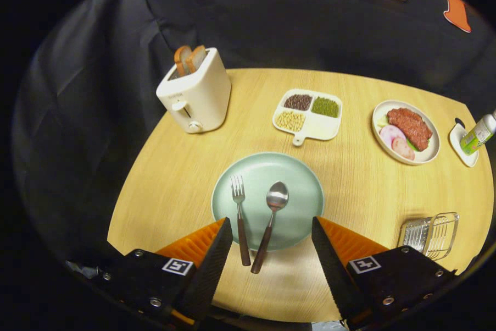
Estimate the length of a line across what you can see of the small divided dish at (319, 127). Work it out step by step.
Actual size ≈ 17.1 cm
Opposite edges: (274, 112), (339, 125)
Apparent size = √((339 − 274)² + (125 − 112)²) = 66 px
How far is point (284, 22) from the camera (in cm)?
49.1
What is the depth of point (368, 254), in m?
0.08
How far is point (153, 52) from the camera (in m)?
0.60
